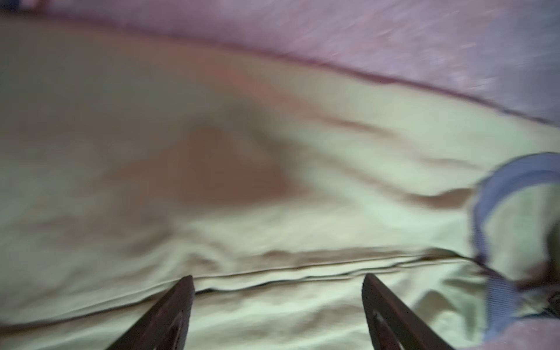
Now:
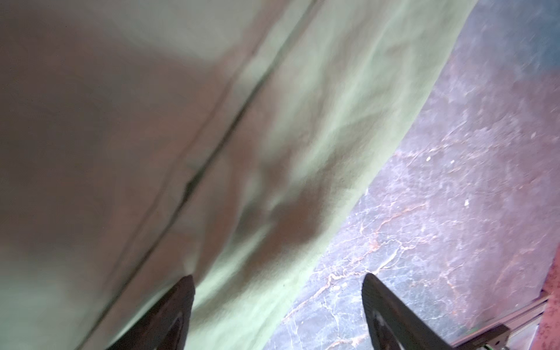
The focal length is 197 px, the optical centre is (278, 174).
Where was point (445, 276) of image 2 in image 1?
out of view
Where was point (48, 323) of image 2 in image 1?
out of view
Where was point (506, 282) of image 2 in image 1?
out of view
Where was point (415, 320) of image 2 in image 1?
on the gripper
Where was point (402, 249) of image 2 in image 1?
out of view
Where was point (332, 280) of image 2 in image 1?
out of view
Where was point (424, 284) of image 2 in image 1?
out of view
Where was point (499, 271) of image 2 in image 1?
out of view
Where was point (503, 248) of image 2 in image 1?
out of view
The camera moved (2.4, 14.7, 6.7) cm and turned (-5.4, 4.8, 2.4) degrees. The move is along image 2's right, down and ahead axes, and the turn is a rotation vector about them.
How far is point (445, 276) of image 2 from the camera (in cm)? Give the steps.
In image 1: out of view, so can't triangulate
Depth by eye ≈ 23.1 cm
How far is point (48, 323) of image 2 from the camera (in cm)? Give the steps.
In image 1: out of view, so can't triangulate
Depth by eye ≈ 9.1 cm
